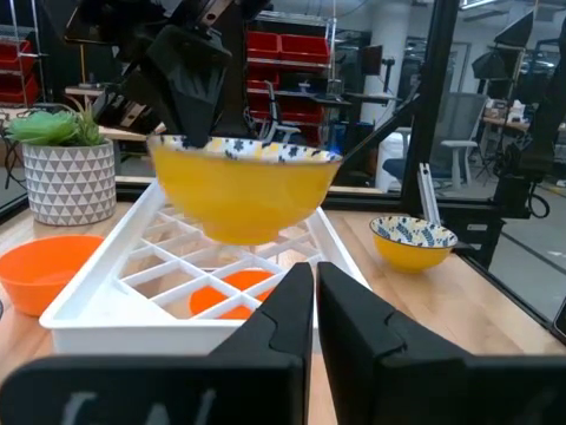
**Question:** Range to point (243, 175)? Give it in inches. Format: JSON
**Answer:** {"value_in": 7.2}

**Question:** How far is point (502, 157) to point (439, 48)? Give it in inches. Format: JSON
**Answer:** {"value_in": 11.5}

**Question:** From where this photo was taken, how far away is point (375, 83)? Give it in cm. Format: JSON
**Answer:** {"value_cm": 363.0}

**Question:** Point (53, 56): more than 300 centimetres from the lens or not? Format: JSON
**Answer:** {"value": true}

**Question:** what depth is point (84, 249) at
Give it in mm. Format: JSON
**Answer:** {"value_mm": 458}

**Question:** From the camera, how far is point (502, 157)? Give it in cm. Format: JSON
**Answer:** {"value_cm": 83.4}

